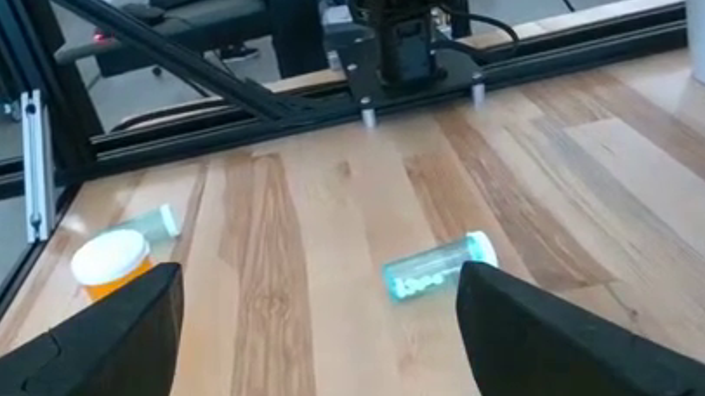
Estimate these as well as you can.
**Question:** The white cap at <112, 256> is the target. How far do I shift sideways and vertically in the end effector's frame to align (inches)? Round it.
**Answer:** 4 in to the left, then 4 in down

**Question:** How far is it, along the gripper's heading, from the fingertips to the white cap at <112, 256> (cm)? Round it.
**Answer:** 20 cm

